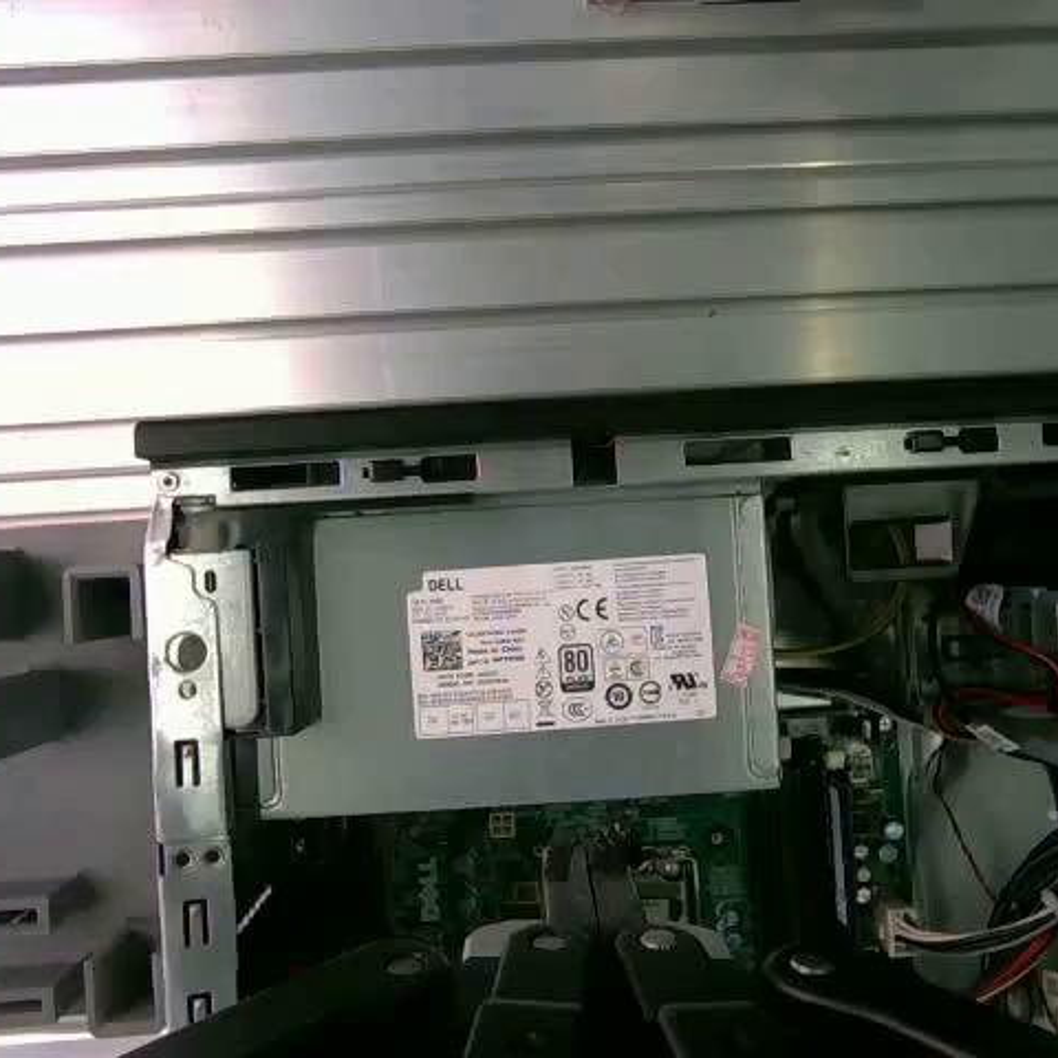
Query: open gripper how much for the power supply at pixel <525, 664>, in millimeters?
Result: 78 mm.
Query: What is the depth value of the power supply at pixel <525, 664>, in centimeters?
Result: 22.3 cm.
